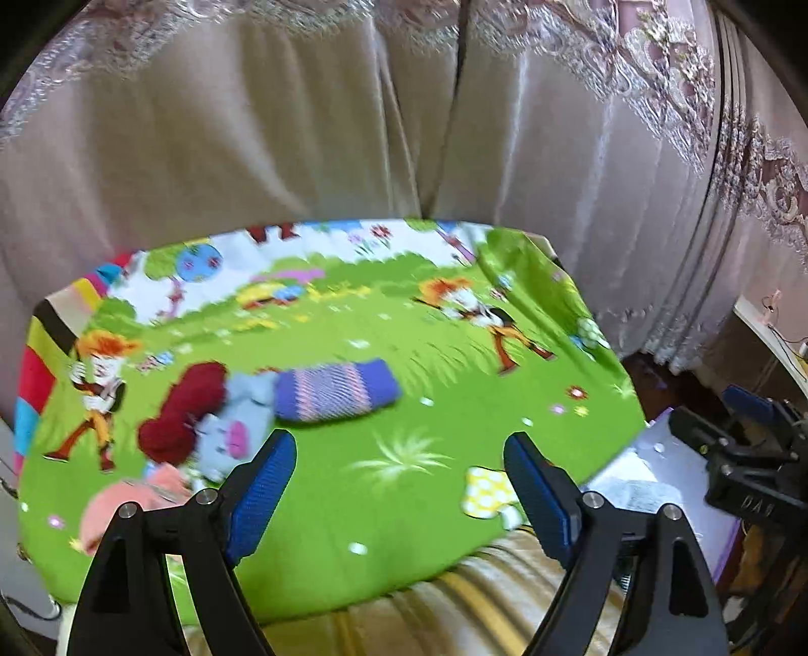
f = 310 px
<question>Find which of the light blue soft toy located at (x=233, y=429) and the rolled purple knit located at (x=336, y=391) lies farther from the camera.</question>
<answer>rolled purple knit</answer>
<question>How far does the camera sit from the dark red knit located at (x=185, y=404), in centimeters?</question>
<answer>24</answer>
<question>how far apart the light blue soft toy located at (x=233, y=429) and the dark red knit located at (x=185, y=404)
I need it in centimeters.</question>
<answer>6</answer>
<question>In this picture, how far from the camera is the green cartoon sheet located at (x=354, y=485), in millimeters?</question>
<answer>259</answer>
